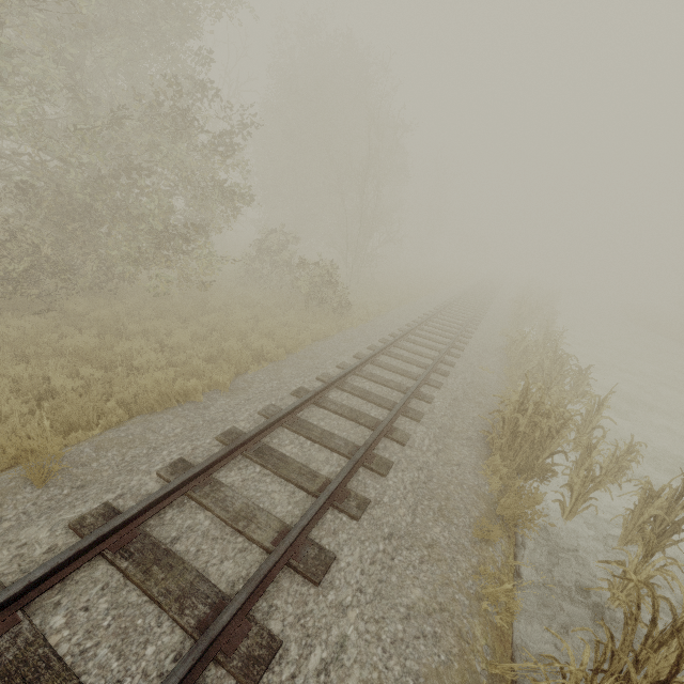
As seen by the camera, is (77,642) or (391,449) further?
(391,449)

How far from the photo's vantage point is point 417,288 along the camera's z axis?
995 inches

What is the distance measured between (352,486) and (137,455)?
3.11 m

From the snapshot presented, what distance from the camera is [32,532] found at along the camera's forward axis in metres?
3.49

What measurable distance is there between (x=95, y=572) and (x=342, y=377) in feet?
17.9

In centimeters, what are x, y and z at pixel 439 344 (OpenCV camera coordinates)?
(352, 10, 1230)

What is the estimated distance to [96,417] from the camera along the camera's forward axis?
6027mm

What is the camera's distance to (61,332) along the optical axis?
8594 mm

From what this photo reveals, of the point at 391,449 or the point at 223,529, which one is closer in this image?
the point at 223,529

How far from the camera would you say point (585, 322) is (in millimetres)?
30109

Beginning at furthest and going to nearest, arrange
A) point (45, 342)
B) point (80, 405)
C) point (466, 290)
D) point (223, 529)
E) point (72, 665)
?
point (466, 290), point (45, 342), point (80, 405), point (223, 529), point (72, 665)

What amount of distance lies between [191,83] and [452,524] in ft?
44.2

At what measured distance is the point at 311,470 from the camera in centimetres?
498

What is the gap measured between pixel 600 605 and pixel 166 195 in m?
13.6

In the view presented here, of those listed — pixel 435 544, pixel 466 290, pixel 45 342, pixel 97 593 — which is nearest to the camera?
pixel 97 593

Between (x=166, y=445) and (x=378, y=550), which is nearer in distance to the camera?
(x=378, y=550)

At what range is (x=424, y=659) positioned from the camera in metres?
3.21

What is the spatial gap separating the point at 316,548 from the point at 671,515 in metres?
5.72

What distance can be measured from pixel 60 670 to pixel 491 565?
15.0 feet

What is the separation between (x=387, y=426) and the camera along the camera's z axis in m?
6.41

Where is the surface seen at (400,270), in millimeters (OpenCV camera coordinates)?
(5679, -6929, 33344)

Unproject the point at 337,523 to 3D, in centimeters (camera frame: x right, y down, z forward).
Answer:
(-6, 227, 429)

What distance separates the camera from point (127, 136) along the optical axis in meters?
10.6
